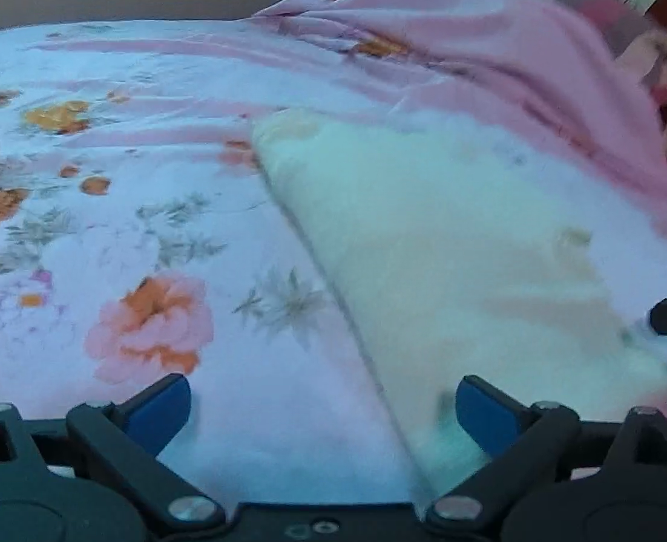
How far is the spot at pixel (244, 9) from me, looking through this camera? Somewhere near 55.5 in.
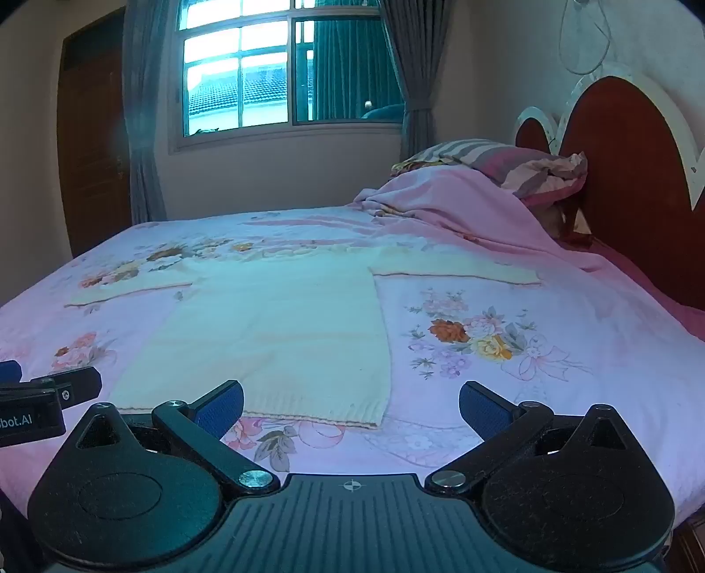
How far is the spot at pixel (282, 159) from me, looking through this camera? Somewhere near 76.1 in.
